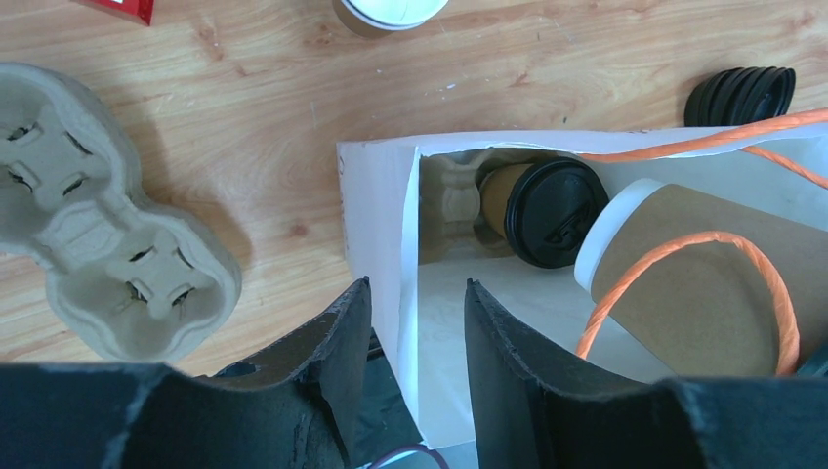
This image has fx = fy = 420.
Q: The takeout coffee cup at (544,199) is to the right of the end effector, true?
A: Yep
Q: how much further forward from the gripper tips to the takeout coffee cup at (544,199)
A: 0.143 m
